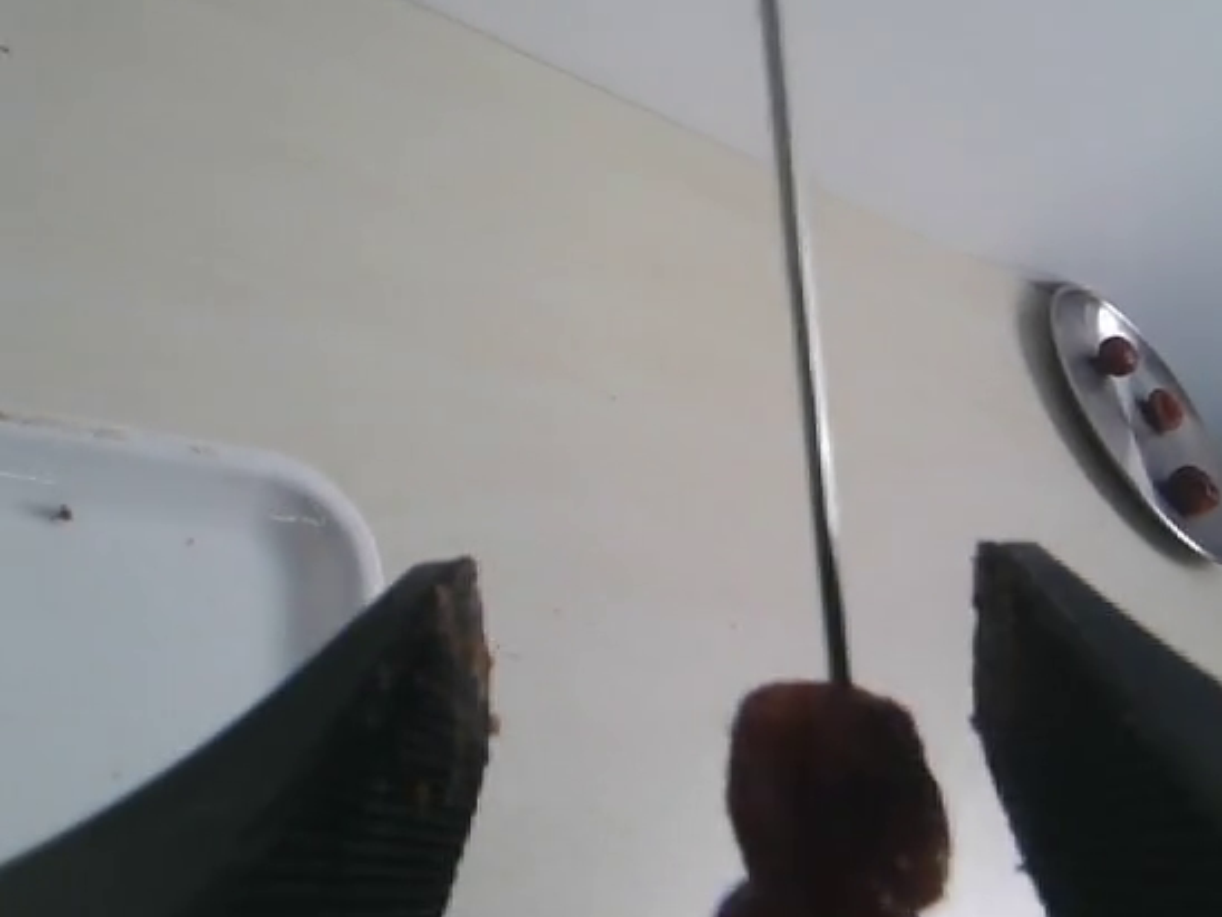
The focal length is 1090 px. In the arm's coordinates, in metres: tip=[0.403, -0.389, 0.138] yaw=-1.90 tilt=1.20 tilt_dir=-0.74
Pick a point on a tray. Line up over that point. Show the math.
Tray: pixel (175, 572)
Spot straight below the gripper: (89, 877)
Offset right in the picture ≈ -0.002 m
Offset up in the picture ≈ 0.064 m
Picture right, in the arm's axes = (cos(yaw), sin(yaw)) = (cos(-1.90), sin(-1.90)) = (-0.323, -0.946)
Picture up, in the arm's axes = (-sin(yaw), cos(yaw)) = (0.946, -0.323)
Move = offset right × picture right + offset up × picture up = -0.002 × (-0.323, -0.946) + 0.064 × (0.946, -0.323) = (0.061, -0.019) m
Target = tip + move = (0.403, -0.389) + (0.061, -0.019) = (0.464, -0.408) m
Distance to move = √(0.061² + (-0.019)²) = 0.064 m
Already lined up (within 0.02 m)? 0.064 ≥ 0.02, so no
